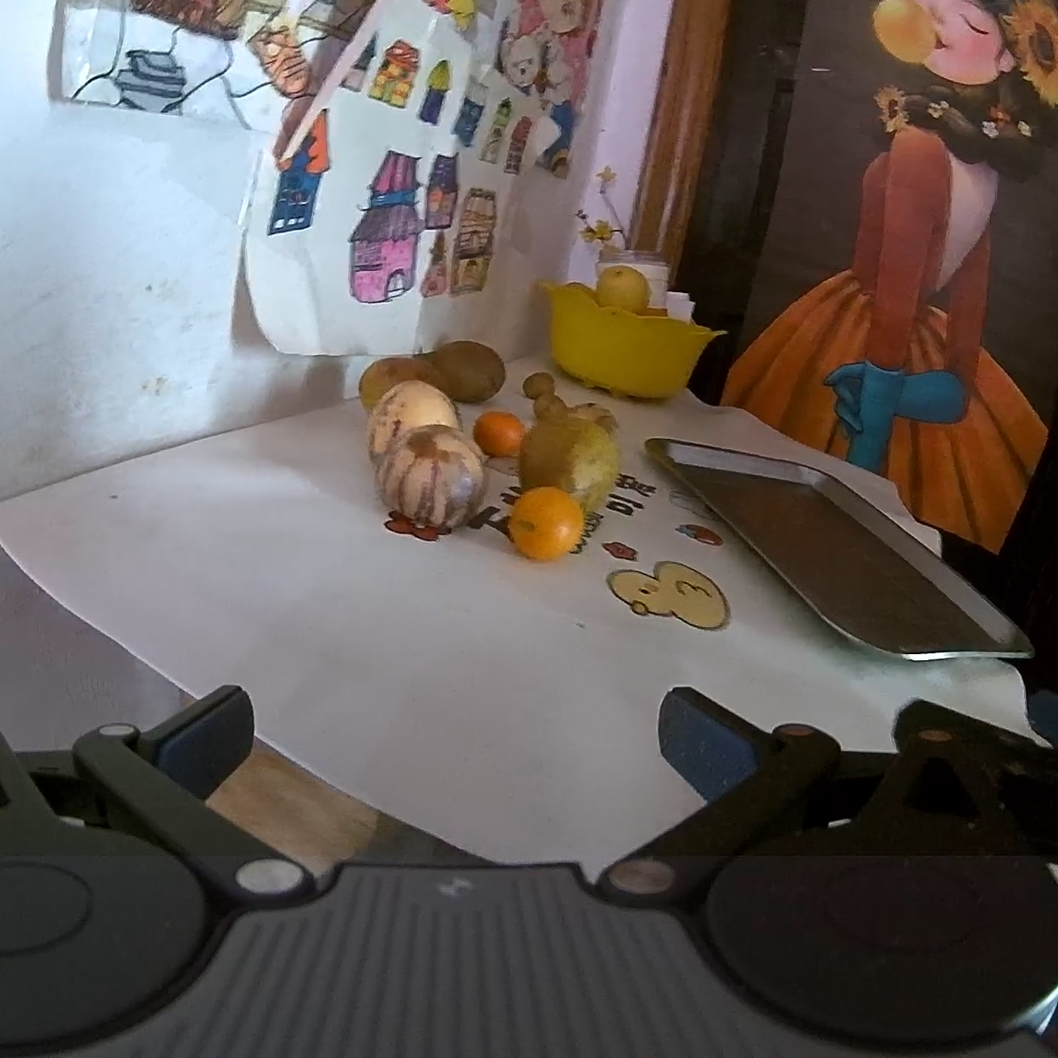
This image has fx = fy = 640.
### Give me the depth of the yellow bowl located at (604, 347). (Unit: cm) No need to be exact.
roughly 63cm

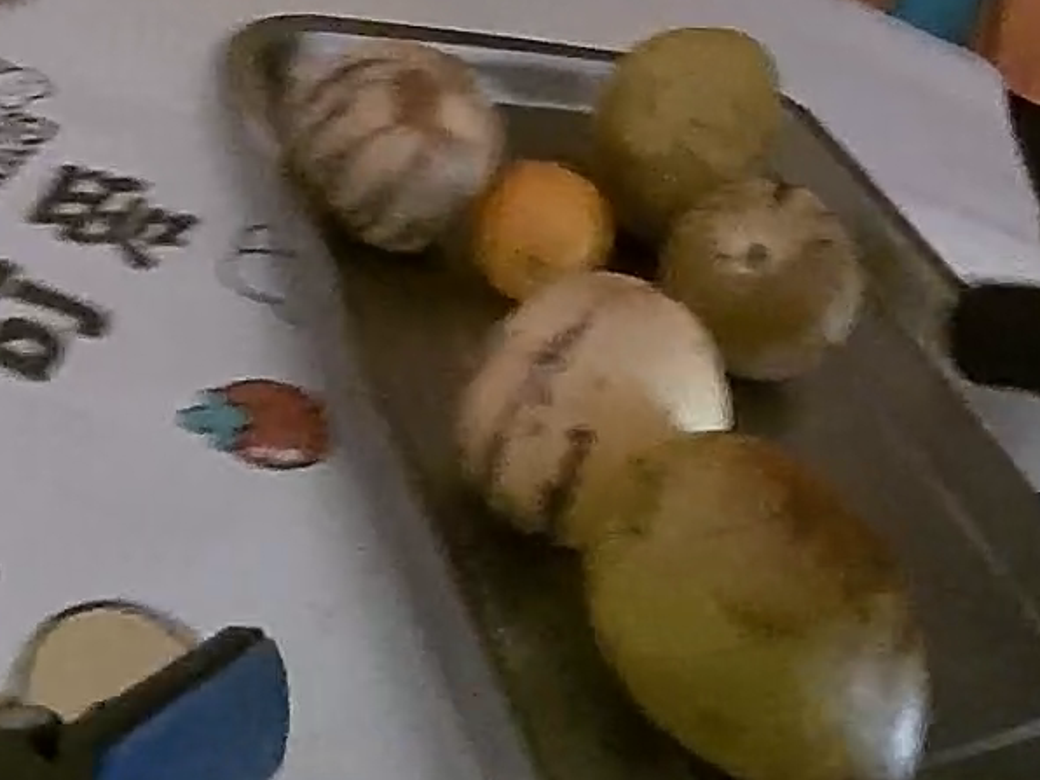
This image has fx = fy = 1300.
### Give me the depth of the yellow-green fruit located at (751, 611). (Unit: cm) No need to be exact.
roughly 20cm

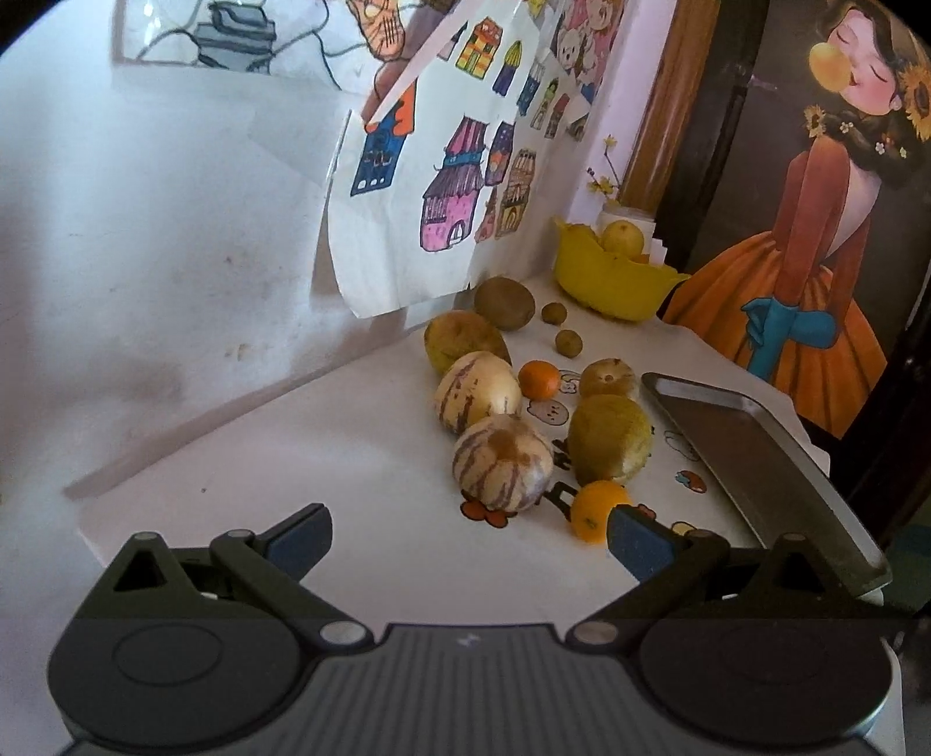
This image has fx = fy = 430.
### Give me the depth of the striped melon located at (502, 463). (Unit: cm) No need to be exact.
roughly 20cm

